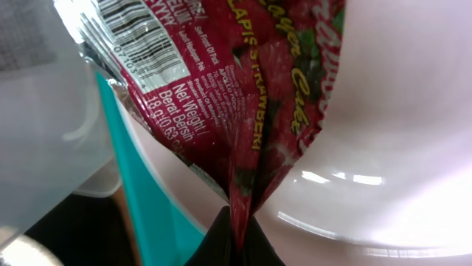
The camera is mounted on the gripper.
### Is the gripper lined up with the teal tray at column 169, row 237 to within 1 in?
no

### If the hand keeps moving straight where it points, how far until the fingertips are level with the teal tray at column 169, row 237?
approx. 3.1 cm

